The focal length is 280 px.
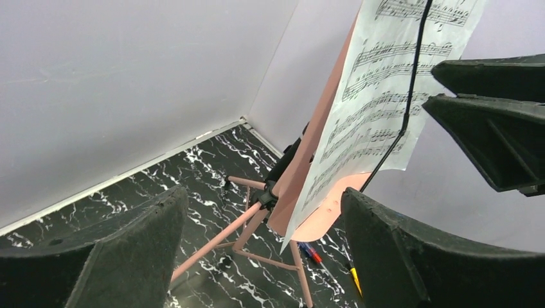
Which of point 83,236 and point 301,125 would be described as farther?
point 301,125

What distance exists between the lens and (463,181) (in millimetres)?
694

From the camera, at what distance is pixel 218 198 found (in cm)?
74.1

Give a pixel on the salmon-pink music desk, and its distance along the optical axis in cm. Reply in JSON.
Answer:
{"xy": [300, 168], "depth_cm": 18.3}

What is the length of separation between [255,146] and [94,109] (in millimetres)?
516

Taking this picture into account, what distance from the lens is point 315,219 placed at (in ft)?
0.730

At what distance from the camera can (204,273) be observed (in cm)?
59.5

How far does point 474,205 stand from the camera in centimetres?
69.9

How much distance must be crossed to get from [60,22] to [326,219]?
439 mm

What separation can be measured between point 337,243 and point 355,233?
724 mm

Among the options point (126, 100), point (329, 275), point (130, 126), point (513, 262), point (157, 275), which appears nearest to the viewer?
point (513, 262)

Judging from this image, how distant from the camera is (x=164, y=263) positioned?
11.6 cm

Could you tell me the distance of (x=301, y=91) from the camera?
87.3 cm

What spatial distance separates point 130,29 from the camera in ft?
1.532

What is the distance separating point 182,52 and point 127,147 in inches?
10.01

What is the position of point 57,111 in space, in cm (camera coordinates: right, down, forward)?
(-35.2, -7.5, 46.0)

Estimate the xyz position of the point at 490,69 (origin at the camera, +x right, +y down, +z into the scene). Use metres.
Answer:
(0.153, -0.060, 0.189)

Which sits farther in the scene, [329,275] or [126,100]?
[329,275]
